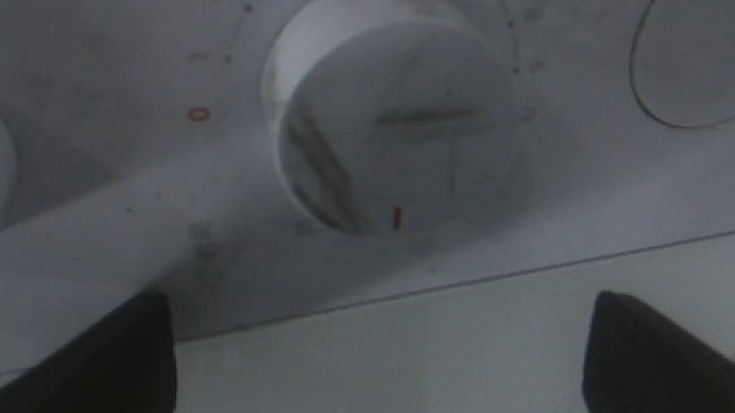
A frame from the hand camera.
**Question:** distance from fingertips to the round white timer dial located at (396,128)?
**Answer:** About 0.045 m.

